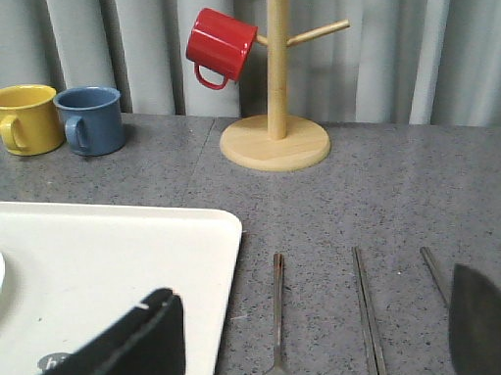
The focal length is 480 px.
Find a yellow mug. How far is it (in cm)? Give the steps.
Position in the image: (31, 129)
Edge pixels: (32, 85), (32, 154)
Size in the image = 154 − 85 = 69 px
Actual size ≈ 9.3 cm
Depth = focal length × actual size ÷ size in the image = 480 × 9.3 ÷ 69 = 64.7 cm
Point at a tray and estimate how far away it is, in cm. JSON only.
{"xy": [83, 262], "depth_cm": 44.3}
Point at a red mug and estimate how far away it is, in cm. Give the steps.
Position in the image: (221, 41)
Edge pixels: (189, 39), (244, 62)
Size in the image = √((244 − 189)² + (62 − 39)²) = 60 px
Actual size ≈ 6.8 cm
Depth = focal length × actual size ÷ size in the image = 480 × 6.8 ÷ 60 = 54.4 cm
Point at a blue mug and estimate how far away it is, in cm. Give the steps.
Position in the image: (90, 115)
Edge pixels: (86, 87), (93, 154)
Size in the image = √((93 − 86)² + (154 − 87)²) = 67 px
Actual size ≈ 8.9 cm
Depth = focal length × actual size ÷ size in the image = 480 × 8.9 ÷ 67 = 63.8 cm
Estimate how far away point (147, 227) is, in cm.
48.9
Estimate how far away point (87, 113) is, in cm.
58.1
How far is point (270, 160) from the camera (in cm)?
59.9
